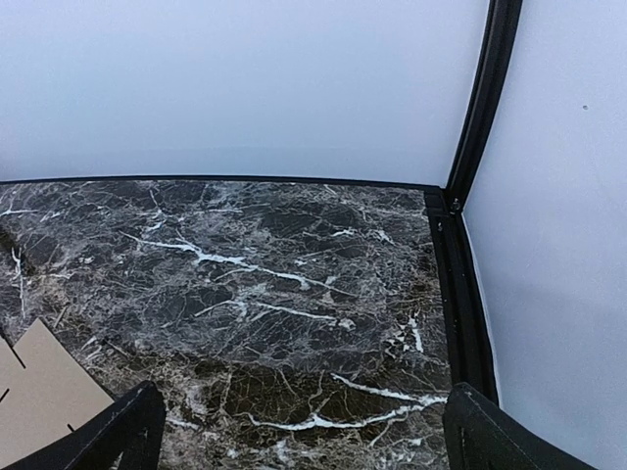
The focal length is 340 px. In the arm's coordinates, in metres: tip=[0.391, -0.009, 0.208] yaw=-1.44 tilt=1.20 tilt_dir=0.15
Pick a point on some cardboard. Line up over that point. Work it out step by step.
Cardboard: pixel (51, 396)
Where the gripper would land: (313, 461)
Gap right in the picture ≈ -0.283 m
Gap up in the picture ≈ 0.027 m
Picture right, in the arm's axes = (cos(yaw), sin(yaw)) = (cos(-1.44), sin(-1.44)) = (0.130, -0.991)
Picture up, in the arm's axes = (-sin(yaw), cos(yaw)) = (0.991, 0.130)
Move = gap right × picture right + gap up × picture up = -0.283 × (0.130, -0.991) + 0.027 × (0.991, 0.130) = (-0.010, 0.284) m
Target = tip + move = (0.391, -0.009) + (-0.010, 0.284) = (0.381, 0.275) m
Distance to move = √((-0.010)² + 0.284²) = 0.284 m
Already lined up (within 0.02 m)? 0.284 ≥ 0.02, so no
